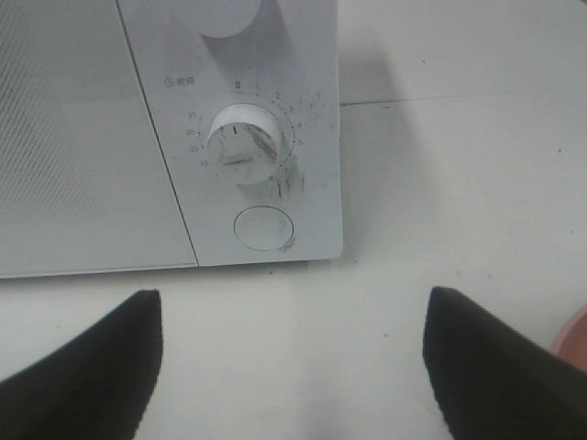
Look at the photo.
1. Report the horizontal and vertical correction that brings the gripper in line with the pink plate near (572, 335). (Unit: inches) Count right and down as positive.
5.3, 2.6
2. How far am I from the round door button, measured at the fingertips? (Unit: inches)
6.1
3. Checking: how far is the pink plate from my camera right now? (Unit: inches)
8.7
